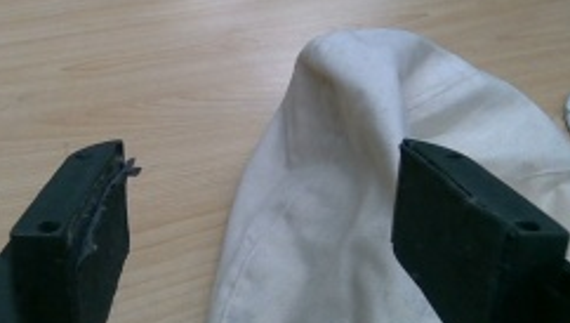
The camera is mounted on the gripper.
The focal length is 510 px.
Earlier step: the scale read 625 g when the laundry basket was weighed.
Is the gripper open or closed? Open
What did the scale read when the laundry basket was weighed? 625 g
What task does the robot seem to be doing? It seems to be handling or picking up a piece of pale fabric.
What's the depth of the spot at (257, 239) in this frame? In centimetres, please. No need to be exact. 24 cm
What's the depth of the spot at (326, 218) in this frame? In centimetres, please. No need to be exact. 24 cm
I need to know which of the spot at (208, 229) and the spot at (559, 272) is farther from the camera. The spot at (208, 229)
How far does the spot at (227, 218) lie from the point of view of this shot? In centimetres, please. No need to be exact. 29 cm
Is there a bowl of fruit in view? No, there is no bowl of fruit in view.
